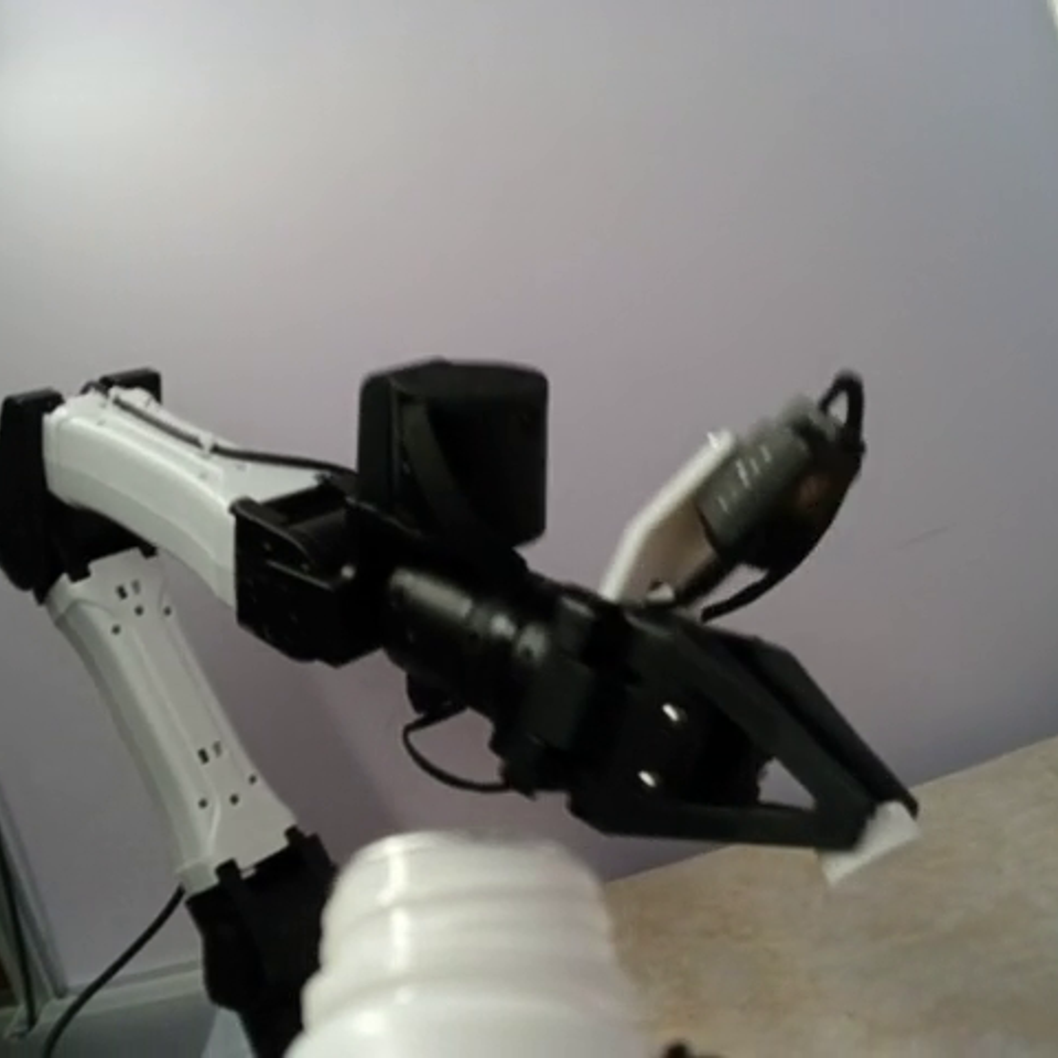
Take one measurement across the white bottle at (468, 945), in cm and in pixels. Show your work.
Actual size ≈ 2.5 cm
Opposite edges: (322, 945), (611, 945)
Apparent size = 611 - 322 = 289 px
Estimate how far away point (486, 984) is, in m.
0.084
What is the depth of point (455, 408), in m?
0.375
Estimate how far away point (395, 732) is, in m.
0.844
